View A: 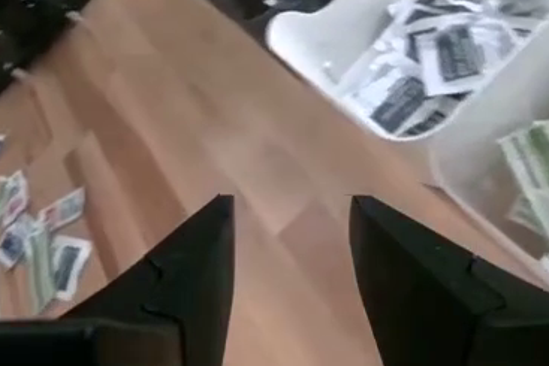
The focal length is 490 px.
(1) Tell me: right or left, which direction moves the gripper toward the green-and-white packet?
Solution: left
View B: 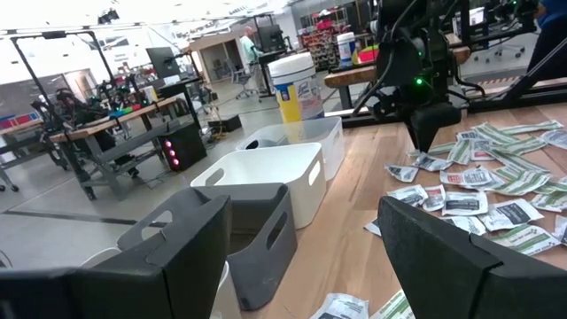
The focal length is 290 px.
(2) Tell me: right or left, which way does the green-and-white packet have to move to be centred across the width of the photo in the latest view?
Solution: left
